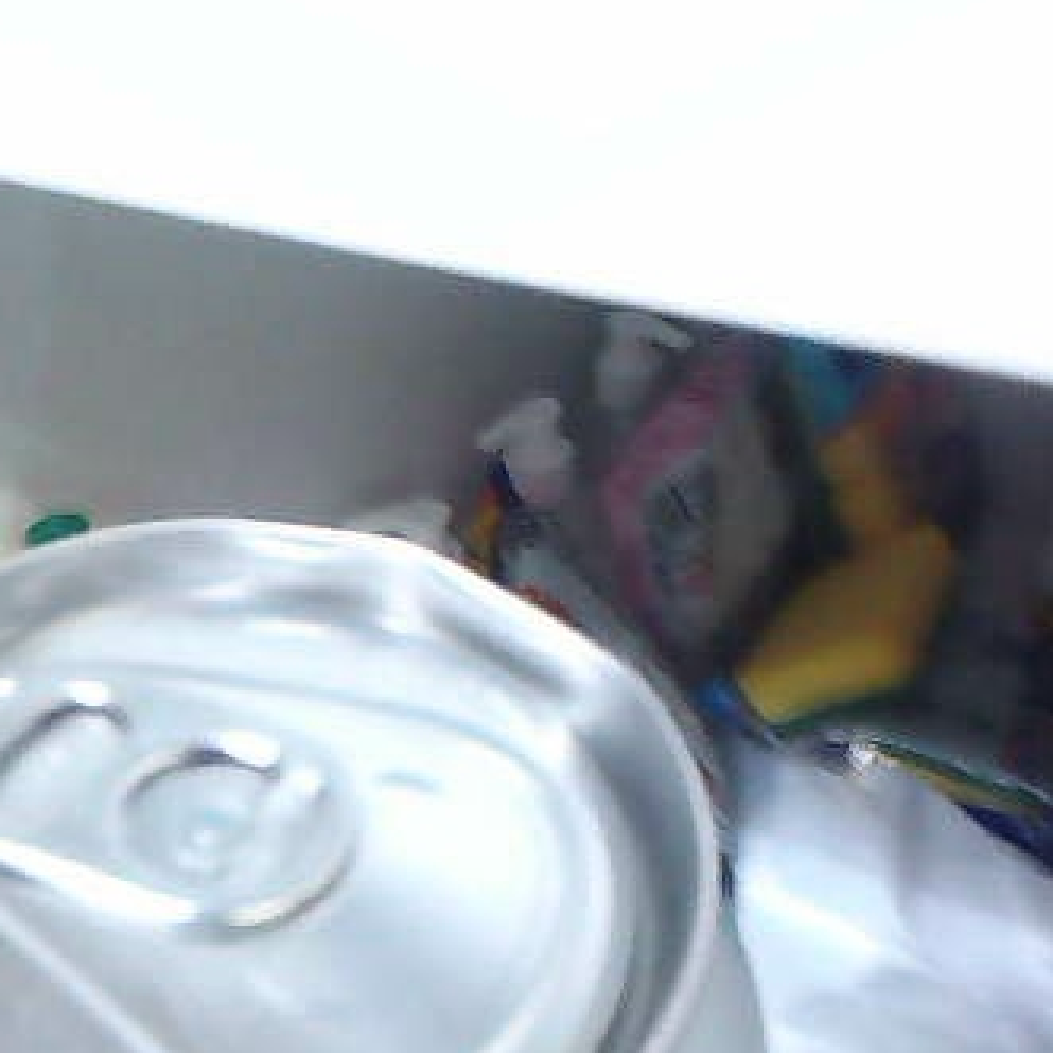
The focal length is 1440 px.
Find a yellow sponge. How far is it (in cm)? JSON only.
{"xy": [847, 637], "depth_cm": 61.2}
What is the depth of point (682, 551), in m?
0.65
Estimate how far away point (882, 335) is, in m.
0.11
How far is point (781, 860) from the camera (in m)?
0.60
